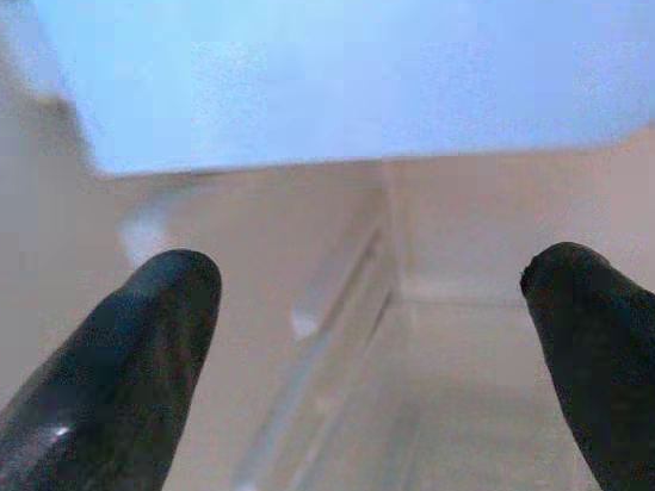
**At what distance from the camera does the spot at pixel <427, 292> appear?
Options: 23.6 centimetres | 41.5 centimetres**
41.5 centimetres

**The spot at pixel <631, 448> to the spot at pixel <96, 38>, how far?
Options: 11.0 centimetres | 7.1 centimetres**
11.0 centimetres

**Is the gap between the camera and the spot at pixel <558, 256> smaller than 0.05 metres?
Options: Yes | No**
No

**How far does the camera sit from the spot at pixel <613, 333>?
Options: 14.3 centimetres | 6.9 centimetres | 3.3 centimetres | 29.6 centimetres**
6.9 centimetres

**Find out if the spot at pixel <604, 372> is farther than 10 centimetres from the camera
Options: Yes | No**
No

